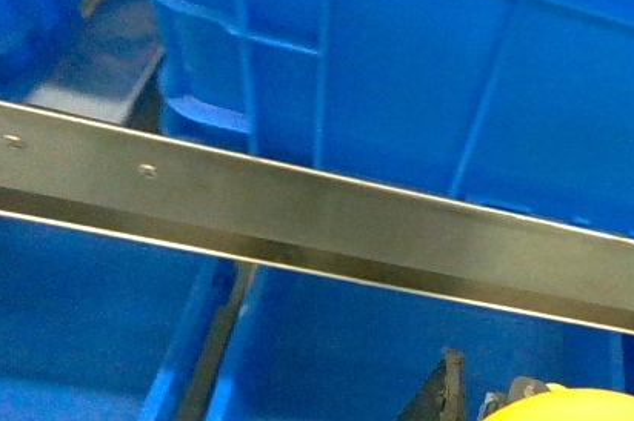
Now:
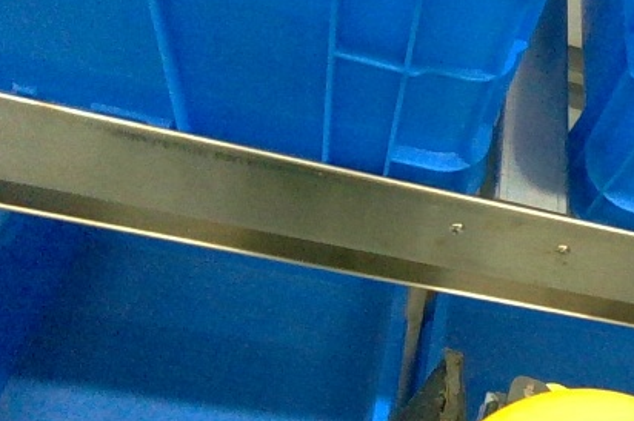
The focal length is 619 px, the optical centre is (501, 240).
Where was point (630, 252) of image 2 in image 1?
out of view
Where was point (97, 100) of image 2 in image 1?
[607, 229]
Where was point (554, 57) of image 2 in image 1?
out of view
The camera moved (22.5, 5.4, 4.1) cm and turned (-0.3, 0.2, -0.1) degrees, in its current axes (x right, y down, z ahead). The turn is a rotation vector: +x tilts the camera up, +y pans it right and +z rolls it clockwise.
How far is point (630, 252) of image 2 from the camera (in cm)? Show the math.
In image 1: out of view, so can't triangulate
Depth by eye ≈ 32.2 cm
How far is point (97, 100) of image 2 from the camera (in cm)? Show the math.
In image 1: (607, 229)
Lens distortion: small
With the camera's turn undone = (607, 229) rotated by (0.3, -0.2, 0.1) degrees = (605, 226)
Shift in x = 605 - 97 = 508 px
Pixels from centre = 605 - 501 = 104 px
Depth = (focal length · move right - pixels from centre · move ahead) / shift = (619 · 22.5 - 104 · 4.1) / 508 = (13927.5 - 426.4) / 508 = 13501.1 / 508 = 26.6 cm
